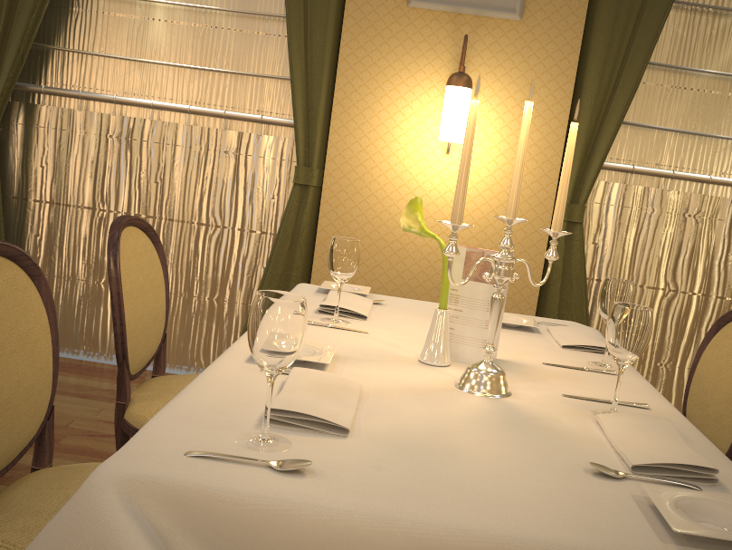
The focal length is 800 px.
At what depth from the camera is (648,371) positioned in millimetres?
3983

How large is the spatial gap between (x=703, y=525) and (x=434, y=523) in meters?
0.36

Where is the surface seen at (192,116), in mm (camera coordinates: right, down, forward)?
(-868, -790, 4023)

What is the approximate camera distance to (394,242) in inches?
150

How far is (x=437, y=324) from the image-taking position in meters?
1.84

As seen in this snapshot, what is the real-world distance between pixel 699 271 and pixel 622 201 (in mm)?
510

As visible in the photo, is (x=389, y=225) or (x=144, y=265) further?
(x=389, y=225)

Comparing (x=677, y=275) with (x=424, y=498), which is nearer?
(x=424, y=498)

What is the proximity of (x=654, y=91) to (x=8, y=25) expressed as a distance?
10.2 ft

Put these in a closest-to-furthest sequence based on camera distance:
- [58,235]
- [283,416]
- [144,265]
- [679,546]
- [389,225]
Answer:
[679,546] < [283,416] < [144,265] < [389,225] < [58,235]

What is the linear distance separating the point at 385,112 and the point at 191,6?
110cm

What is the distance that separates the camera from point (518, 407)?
1.59 metres

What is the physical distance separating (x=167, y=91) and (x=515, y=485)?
10.9 ft

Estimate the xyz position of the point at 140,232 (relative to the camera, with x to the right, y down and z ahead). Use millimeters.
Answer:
(-662, -125, 2361)

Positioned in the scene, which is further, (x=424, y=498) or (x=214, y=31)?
(x=214, y=31)

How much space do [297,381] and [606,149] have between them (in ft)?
8.74

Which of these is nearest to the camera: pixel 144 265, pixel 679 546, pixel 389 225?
pixel 679 546

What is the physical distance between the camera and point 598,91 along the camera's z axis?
12.0 feet

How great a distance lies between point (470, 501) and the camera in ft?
3.59

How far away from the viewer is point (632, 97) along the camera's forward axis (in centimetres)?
370

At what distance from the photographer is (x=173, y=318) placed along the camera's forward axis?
4107 mm

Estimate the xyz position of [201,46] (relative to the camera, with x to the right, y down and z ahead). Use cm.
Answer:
(-81, -112, 398)

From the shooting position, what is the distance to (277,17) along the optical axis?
3.93m
